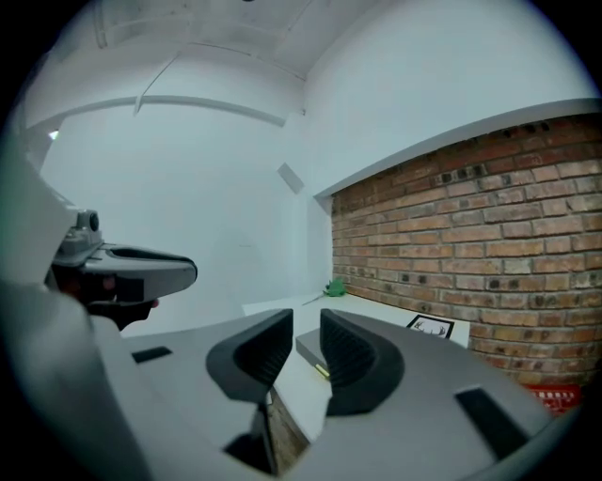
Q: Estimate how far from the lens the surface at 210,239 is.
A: 74.5 cm
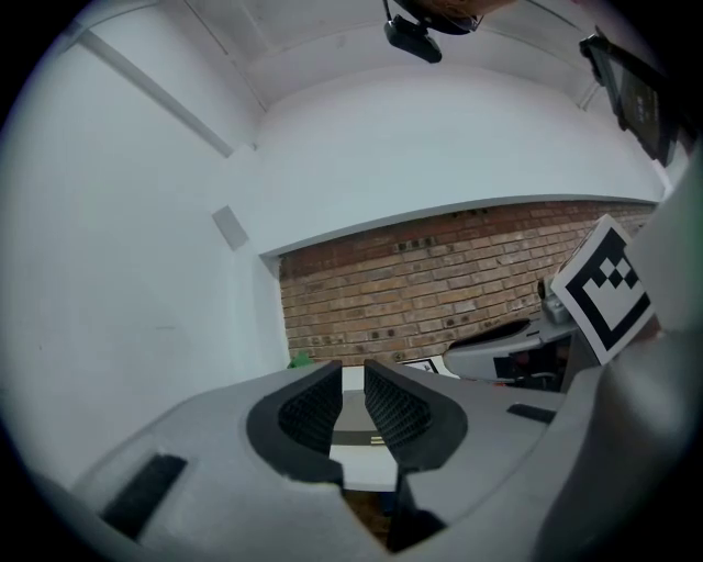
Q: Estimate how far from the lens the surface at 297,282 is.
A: 93.5 cm
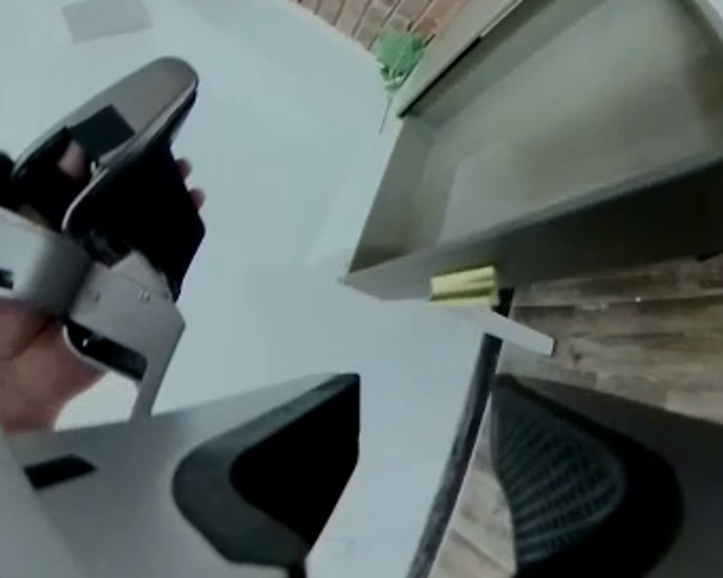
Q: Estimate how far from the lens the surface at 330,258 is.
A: 51.8 cm
